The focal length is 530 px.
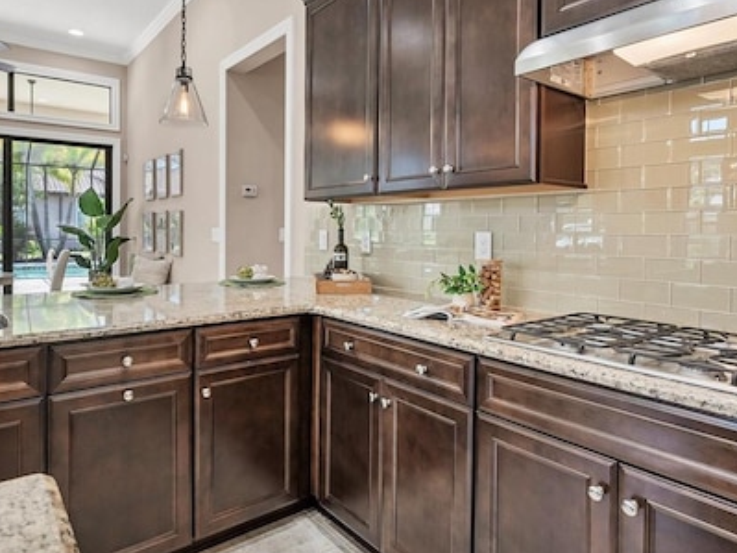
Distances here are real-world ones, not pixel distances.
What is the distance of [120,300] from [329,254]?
3.97 feet

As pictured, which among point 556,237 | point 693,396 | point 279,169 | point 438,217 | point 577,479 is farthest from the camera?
point 279,169

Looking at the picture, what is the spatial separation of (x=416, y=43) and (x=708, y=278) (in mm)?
1355

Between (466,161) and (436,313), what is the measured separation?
1.88 ft

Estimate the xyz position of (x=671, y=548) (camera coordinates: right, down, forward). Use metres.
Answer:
(0.66, 0.59, 1.26)

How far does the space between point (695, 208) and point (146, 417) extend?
1.98 metres

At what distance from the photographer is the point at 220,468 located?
2.13 metres

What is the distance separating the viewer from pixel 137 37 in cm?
588

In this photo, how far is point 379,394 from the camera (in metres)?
2.01

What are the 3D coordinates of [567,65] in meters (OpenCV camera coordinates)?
(0.64, -0.68, 1.69)

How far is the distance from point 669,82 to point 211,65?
11.8 feet

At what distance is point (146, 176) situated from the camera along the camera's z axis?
5.69 metres

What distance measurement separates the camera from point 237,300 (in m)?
2.37

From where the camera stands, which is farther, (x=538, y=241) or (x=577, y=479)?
(x=538, y=241)

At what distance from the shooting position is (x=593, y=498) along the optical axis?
1383 millimetres

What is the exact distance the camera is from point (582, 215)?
6.52 feet

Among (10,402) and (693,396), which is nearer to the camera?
(693,396)

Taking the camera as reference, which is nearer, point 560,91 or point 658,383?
point 658,383

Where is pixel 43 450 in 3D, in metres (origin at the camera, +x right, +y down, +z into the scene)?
(-1.06, 0.56, 1.70)

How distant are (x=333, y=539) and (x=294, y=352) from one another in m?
0.78

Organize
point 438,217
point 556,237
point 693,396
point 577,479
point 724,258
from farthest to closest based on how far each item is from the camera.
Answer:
1. point 438,217
2. point 556,237
3. point 724,258
4. point 577,479
5. point 693,396

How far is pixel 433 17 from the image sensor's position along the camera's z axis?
2049 mm

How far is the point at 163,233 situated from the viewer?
5310 mm
